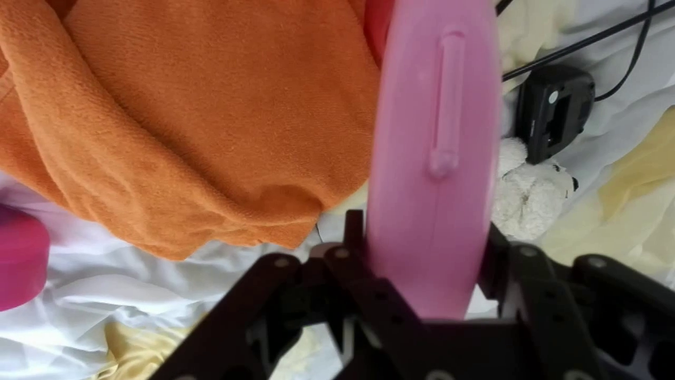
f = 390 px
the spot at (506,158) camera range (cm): 42
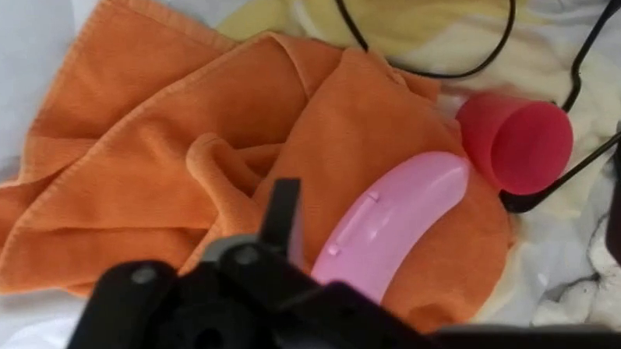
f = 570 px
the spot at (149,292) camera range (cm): 10
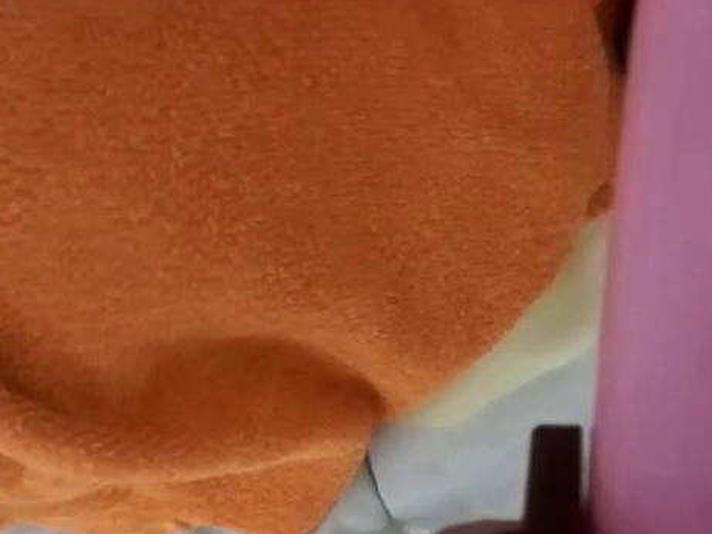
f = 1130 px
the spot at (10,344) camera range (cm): 23
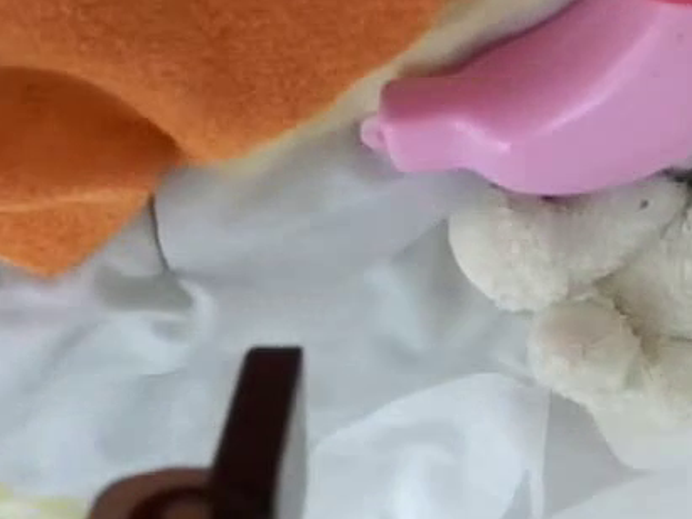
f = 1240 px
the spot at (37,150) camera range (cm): 28
